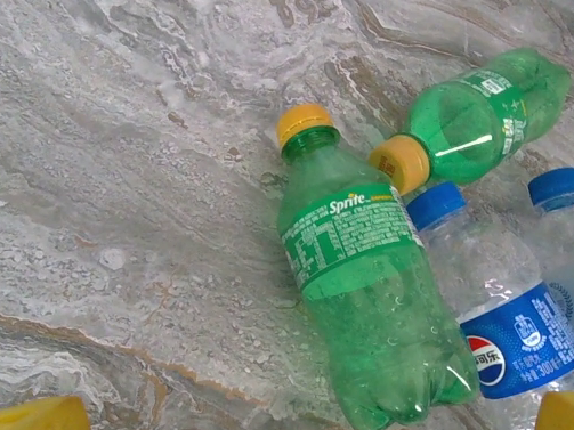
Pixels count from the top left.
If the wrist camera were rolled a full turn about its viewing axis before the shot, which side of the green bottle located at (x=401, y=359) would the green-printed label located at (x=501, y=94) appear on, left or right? right
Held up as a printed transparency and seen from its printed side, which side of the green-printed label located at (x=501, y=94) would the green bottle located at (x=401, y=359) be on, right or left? left
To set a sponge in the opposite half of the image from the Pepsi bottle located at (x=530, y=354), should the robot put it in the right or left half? left
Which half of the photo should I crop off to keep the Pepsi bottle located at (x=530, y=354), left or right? left
